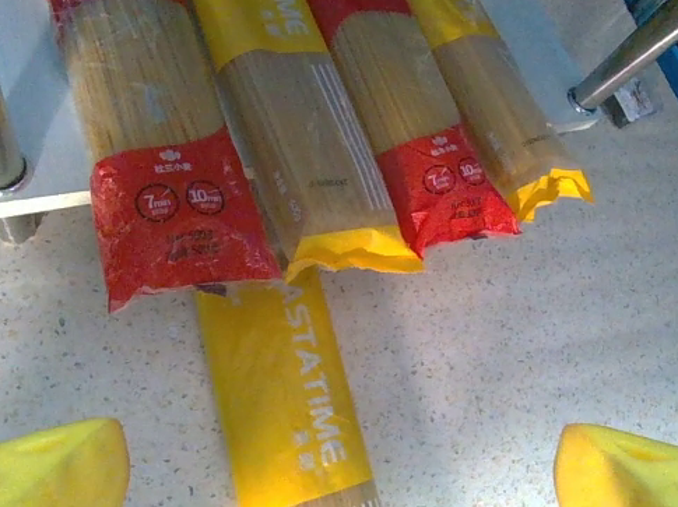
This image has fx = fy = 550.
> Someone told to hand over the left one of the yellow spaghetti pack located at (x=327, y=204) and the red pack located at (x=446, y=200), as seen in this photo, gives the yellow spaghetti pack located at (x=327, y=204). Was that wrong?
no
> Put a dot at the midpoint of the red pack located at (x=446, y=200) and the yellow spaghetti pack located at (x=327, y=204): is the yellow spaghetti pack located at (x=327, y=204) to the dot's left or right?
left
